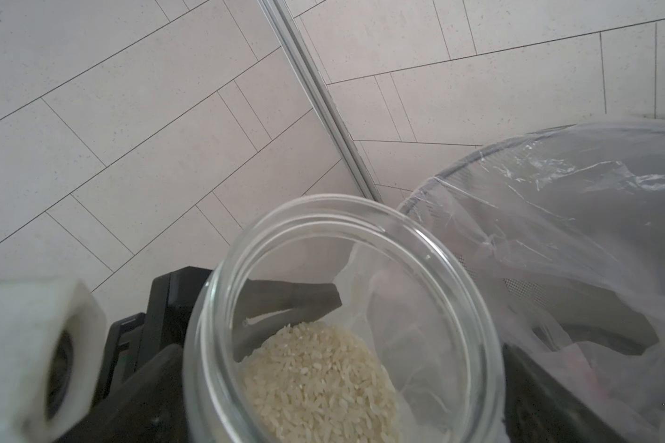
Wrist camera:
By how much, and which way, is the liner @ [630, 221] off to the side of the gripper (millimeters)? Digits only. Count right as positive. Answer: 226
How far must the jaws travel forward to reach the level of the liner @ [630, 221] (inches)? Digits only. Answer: 5.6
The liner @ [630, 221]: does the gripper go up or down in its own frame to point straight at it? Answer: down
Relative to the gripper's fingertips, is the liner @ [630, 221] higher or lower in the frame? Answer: higher
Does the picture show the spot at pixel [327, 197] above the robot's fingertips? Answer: yes
